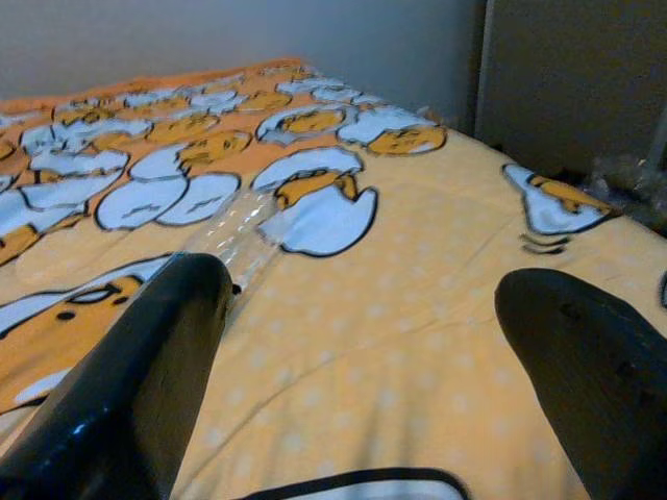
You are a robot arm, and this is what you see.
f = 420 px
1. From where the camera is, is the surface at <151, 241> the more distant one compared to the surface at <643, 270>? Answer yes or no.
yes
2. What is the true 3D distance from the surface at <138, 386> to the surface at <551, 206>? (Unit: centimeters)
42.5 cm
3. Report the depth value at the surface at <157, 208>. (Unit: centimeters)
50.6 cm
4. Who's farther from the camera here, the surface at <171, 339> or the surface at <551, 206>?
the surface at <551, 206>
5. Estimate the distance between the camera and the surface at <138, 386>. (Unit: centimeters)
5.9 cm
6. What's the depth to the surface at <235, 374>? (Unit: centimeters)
28.0 cm
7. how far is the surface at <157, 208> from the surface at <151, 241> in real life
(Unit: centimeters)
8.2 cm
